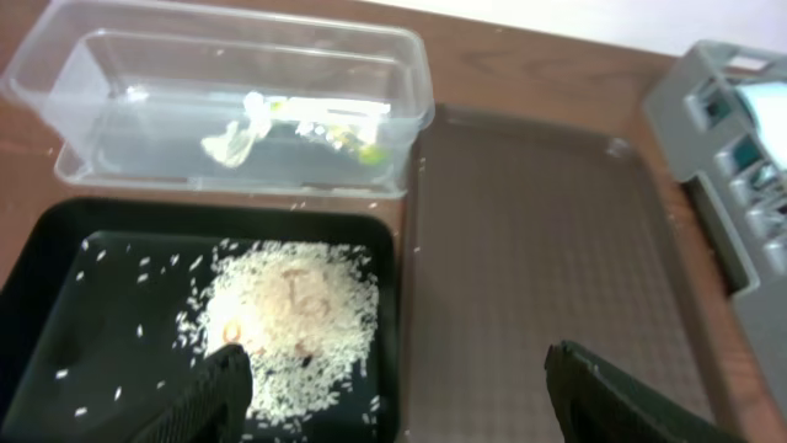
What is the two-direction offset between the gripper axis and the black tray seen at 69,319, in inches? Shift 9.7 in left and 4.9 in down.
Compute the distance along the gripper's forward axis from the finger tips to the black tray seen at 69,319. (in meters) 0.163 m or so.
